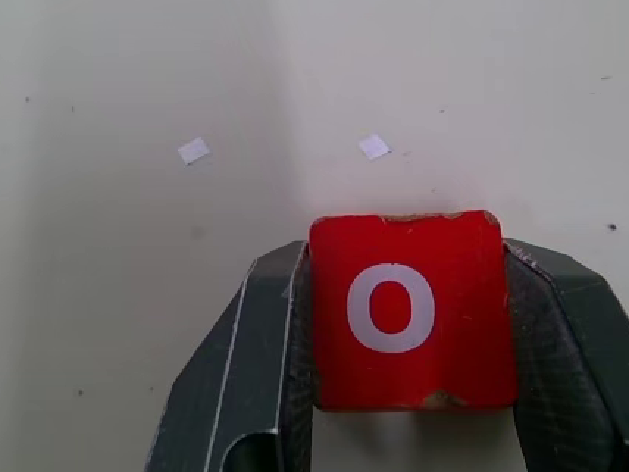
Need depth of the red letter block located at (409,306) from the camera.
92 mm
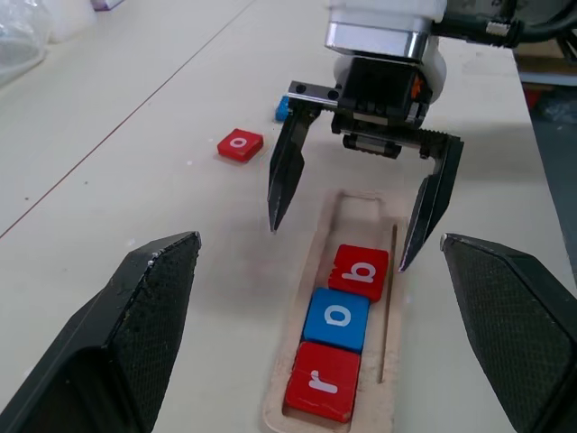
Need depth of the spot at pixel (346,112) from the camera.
192 mm
